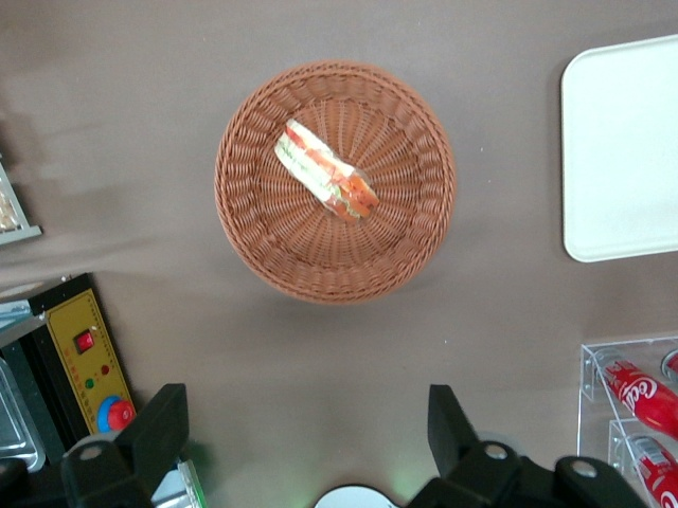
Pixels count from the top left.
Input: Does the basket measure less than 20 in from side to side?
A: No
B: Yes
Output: B
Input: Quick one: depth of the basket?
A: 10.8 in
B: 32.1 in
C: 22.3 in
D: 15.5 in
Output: C
